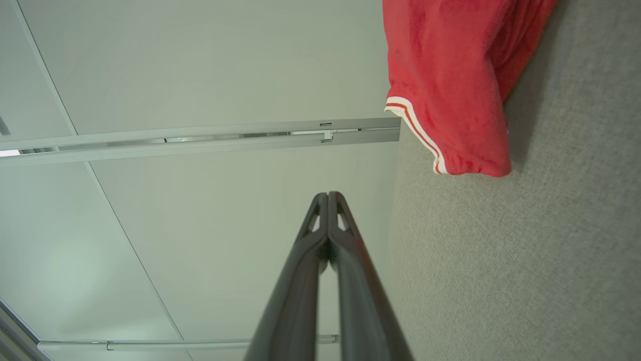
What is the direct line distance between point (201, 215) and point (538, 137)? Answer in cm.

69.7

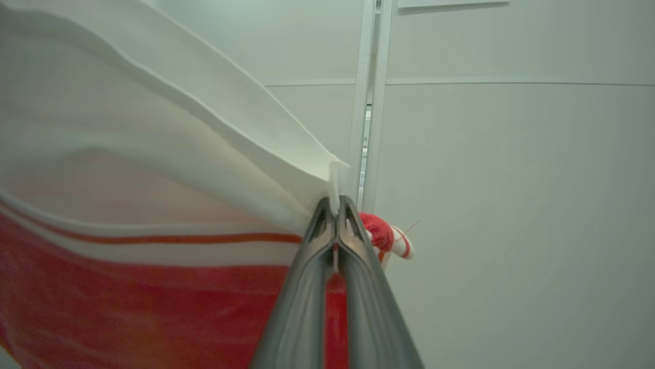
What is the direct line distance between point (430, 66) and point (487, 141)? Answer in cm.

21.7

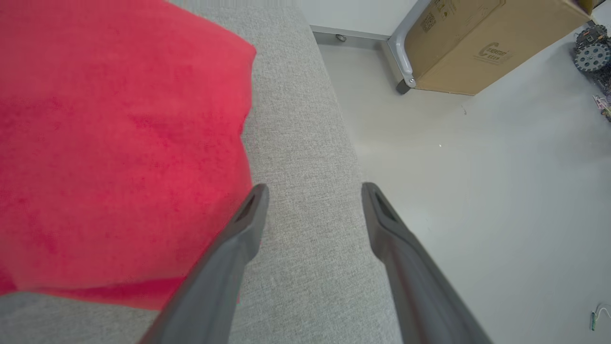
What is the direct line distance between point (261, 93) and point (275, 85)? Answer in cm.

1.6

